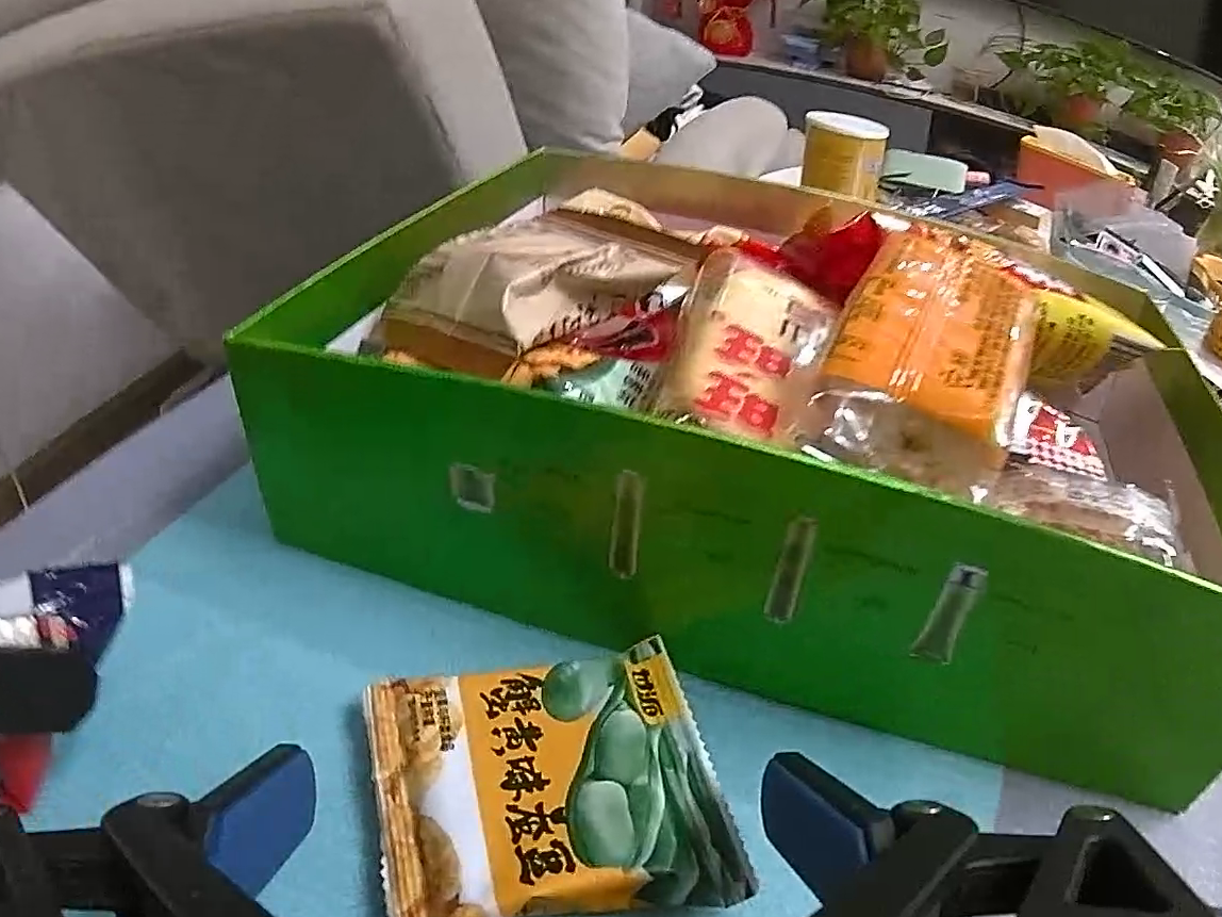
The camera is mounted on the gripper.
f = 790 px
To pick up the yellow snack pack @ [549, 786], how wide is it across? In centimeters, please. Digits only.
6.7
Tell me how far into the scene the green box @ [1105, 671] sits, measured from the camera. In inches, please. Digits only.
5.5
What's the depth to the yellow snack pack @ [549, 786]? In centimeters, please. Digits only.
15.4
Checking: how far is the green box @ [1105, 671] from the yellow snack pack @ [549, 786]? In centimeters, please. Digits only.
12.4
